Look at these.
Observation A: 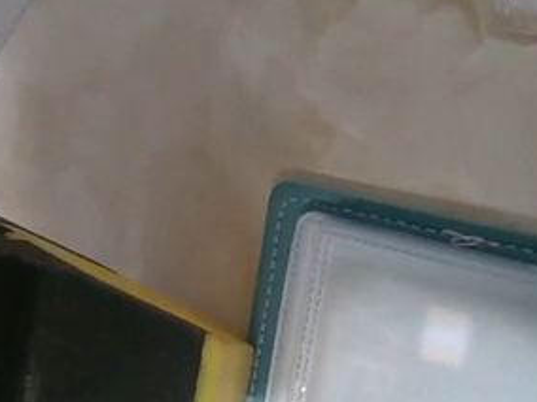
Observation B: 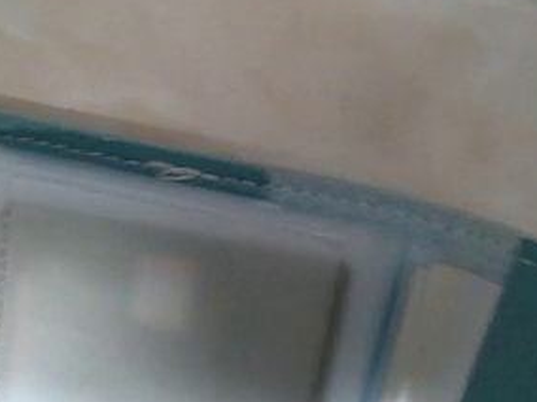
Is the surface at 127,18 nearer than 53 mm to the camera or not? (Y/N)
N

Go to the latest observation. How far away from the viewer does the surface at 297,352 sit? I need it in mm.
119 mm

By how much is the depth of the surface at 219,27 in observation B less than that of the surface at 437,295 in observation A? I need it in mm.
23 mm

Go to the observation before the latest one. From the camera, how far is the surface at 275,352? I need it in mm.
161 mm

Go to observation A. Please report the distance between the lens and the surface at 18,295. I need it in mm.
113 mm

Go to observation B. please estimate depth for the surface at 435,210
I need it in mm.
118 mm

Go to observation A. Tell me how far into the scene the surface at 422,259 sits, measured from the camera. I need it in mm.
141 mm

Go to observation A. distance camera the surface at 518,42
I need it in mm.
140 mm

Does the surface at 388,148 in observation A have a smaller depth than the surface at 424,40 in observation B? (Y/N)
N

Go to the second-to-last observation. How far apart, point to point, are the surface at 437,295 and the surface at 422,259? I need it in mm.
7 mm

